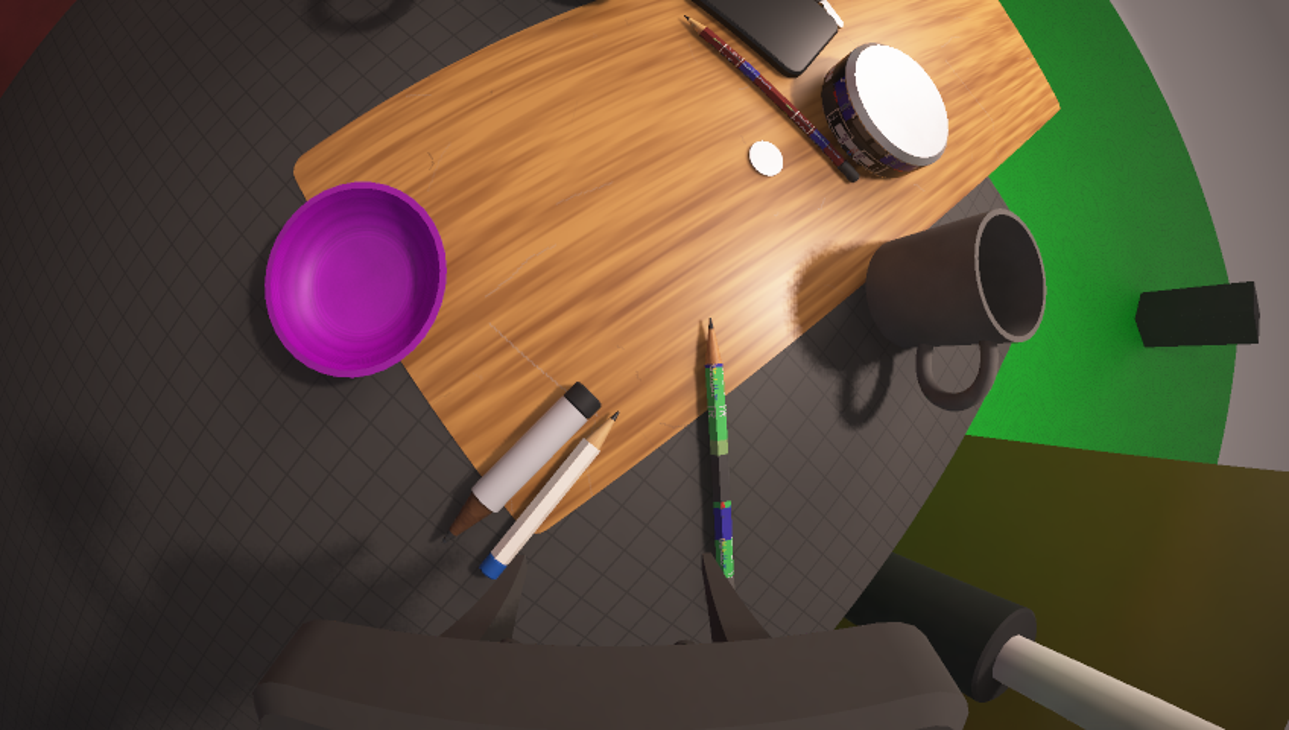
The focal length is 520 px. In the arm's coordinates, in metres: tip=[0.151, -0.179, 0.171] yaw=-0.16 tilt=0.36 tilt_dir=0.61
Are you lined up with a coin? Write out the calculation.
Coin: at (765, 158)
Spot straight below the gripper: (572, 493)
Error right in the picture ~ 0.109 m
Error up in the picture ~ 0.173 m
Picture right, in the arm's axes = (cos(yaw), sin(yaw)) = (cos(-0.16), sin(-0.16)) = (0.987, -0.159)
Picture up, in the arm's axes = (-sin(yaw), cos(yaw)) = (0.159, 0.987)
Move = error right * picture right + error up * picture up = 0.109 * (0.987, -0.159) + 0.173 * (0.159, 0.987) = (0.135, 0.153) m
New position = tip + move = (0.151, -0.179) + (0.135, 0.153) = (0.286, -0.026) m
Length of the move = sqrt(0.135**2 + 0.153**2) = 0.204 m
Lined up (within 0.02 m)? 0.204 >= 0.02, so no
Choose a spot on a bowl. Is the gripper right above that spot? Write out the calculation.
Bowl: at (356, 279)
Spot straight below the gripper: (572, 493)
Error right in the picture ~ -0.100 m
Error up in the picture ~ 0.103 m
Picture right, in the arm's axes = (cos(yaw), sin(yaw)) = (cos(-0.16), sin(-0.16)) = (0.987, -0.159)
Picture up, in the arm's axes = (-sin(yaw), cos(yaw)) = (0.159, 0.987)
Move = error right * picture right + error up * picture up = -0.100 * (0.987, -0.159) + 0.103 * (0.159, 0.987) = (-0.082, 0.118) m
New position = tip + move = (0.151, -0.179) + (-0.082, 0.118) = (0.069, -0.061) m
Length of the move = sqrt((-0.082)**2 + 0.118**2) = 0.144 m
Lined up (within 0.02 m)? 0.144 >= 0.02, so no
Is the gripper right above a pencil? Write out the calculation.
Pencil: at (546, 501)
Spot straight below the gripper: (572, 493)
Error right in the picture ~ -0.013 m
Error up in the picture ~ 0.000 m
Picture right, in the arm's axes = (cos(yaw), sin(yaw)) = (cos(-0.16), sin(-0.16)) = (0.987, -0.159)
Picture up, in the arm's axes = (-sin(yaw), cos(yaw)) = (0.159, 0.987)
Move = error right * picture right + error up * picture up = -0.013 * (0.987, -0.159) + 0.000 * (0.159, 0.987) = (-0.013, 0.002) m
New position = tip + move = (0.151, -0.179) + (-0.013, 0.002) = (0.138, -0.177) m
Length of the move = sqrt((-0.013)**2 + 0.002**2) = 0.013 m
Lined up (within 0.02 m)? 0.013 < 0.02, so yes
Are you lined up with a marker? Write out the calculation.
Marker: at (526, 457)
Spot straight below the gripper: (572, 493)
Error right in the picture ~ -0.022 m
Error up in the picture ~ 0.022 m
Picture right, in the arm's axes = (cos(yaw), sin(yaw)) = (cos(-0.16), sin(-0.16)) = (0.987, -0.159)
Picture up, in the arm's axes = (-sin(yaw), cos(yaw)) = (0.159, 0.987)
Move = error right * picture right + error up * picture up = -0.022 * (0.987, -0.159) + 0.022 * (0.159, 0.987) = (-0.018, 0.025) m
New position = tip + move = (0.151, -0.179) + (-0.018, 0.025) = (0.133, -0.154) m
Length of the move = sqrt((-0.018)**2 + 0.025**2) = 0.031 m
Lined up (within 0.02 m)? 0.031 >= 0.02, so no
